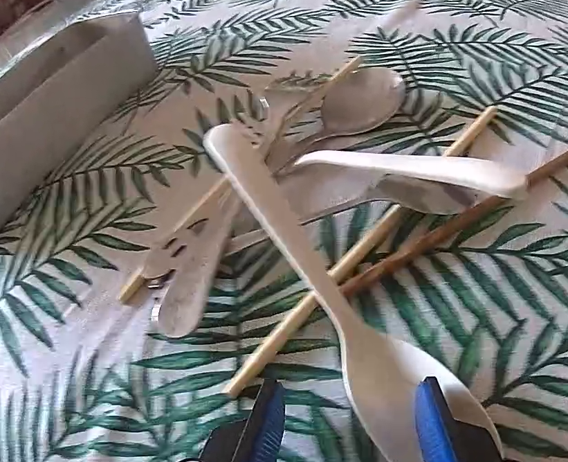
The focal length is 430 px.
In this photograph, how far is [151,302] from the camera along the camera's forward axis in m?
0.167

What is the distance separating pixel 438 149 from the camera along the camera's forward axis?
7.68 inches

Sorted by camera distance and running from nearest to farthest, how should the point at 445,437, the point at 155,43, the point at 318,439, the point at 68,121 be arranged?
1. the point at 445,437
2. the point at 318,439
3. the point at 68,121
4. the point at 155,43

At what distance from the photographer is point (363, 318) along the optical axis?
0.143 m

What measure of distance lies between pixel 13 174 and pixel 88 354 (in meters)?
0.149

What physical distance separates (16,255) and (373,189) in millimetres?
199

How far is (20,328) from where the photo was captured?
0.574 ft

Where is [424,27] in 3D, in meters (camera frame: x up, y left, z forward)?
(0.164, -0.103, 0.296)

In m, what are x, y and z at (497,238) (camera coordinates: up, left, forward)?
(-0.001, -0.084, 0.154)

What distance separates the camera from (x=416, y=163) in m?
0.147

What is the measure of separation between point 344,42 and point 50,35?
1.823 feet

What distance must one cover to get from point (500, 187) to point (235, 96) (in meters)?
0.187

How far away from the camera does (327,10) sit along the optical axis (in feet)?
1.139

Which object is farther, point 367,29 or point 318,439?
point 367,29

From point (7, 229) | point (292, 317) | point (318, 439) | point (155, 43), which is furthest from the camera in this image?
point (155, 43)

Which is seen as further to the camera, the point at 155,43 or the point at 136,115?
the point at 155,43

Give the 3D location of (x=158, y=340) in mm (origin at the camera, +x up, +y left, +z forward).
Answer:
(-40, 49, 155)

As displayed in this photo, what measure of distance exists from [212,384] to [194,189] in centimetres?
10.3

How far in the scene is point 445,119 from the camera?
21.1cm

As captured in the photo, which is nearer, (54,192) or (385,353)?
(385,353)

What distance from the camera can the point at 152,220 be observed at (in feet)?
0.657

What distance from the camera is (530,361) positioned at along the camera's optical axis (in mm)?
119
